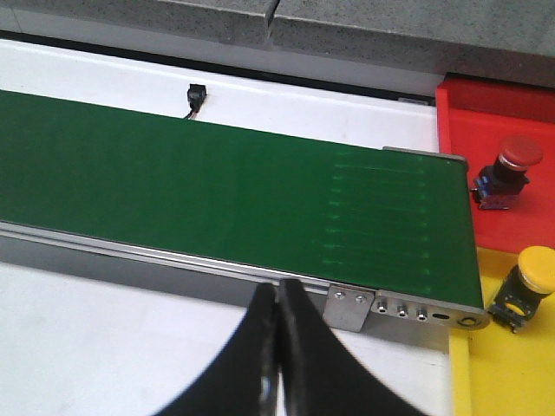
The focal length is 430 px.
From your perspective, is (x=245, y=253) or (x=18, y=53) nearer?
(x=245, y=253)

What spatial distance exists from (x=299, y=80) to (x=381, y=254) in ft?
1.069

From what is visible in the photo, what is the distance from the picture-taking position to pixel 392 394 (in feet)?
0.211

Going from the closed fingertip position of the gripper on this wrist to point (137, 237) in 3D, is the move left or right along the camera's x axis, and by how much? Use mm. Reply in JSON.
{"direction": "left", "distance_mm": 109}

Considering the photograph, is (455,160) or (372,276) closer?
(372,276)

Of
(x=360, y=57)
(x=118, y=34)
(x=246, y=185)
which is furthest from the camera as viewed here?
(x=118, y=34)

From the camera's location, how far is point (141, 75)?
0.579 m

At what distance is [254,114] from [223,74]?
3.76 inches

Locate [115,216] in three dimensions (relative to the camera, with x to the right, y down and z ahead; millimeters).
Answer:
(-127, 15, 343)

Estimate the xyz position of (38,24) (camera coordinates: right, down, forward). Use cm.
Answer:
(-32.9, -24.1, 60.0)

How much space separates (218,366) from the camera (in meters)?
0.074

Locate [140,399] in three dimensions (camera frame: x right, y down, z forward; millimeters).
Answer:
(-101, 152, 323)

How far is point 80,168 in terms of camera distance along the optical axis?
0.374 meters

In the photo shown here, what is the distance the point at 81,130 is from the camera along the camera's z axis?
1.325 ft

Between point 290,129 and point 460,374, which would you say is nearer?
point 460,374

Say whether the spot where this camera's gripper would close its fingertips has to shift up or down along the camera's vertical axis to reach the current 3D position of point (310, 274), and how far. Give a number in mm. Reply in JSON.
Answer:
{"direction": "down", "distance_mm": 25}

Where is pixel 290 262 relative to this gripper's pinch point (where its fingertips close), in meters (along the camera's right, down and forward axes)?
(0.009, 0.017, 0.205)

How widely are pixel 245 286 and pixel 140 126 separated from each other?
187 mm

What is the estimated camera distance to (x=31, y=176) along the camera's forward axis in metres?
0.367

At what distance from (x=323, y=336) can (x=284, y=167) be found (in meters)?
0.304

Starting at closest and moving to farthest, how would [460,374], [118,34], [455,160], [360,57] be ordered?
[460,374] < [455,160] < [360,57] < [118,34]

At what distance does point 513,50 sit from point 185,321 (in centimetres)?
44.5

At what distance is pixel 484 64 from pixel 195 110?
343 millimetres

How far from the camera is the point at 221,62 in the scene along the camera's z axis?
585mm

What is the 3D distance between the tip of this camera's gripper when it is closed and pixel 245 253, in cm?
21.0

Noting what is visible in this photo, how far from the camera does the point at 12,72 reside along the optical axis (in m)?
0.575

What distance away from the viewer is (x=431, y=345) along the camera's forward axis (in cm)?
35.6
